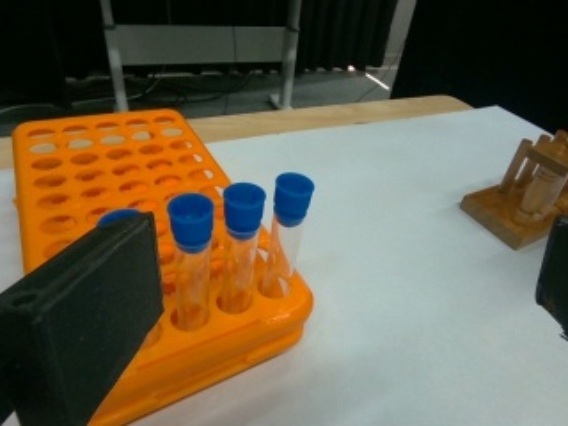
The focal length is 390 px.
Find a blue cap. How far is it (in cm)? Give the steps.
Pixel: (190, 206)
Opposite edges: (189, 194), (189, 251)
Size in pixels = 251 - 194 = 57 px
Real size ≈ 2.1 cm
Distance = focal length · real size / size in pixels = 390 · 2.1 / 57 = 14.4 cm
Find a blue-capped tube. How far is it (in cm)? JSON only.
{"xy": [295, 187], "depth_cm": 16.0}
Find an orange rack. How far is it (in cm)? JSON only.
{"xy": [102, 164], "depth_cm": 26.7}
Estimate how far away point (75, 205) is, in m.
0.23
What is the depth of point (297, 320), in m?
0.20
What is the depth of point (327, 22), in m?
2.26
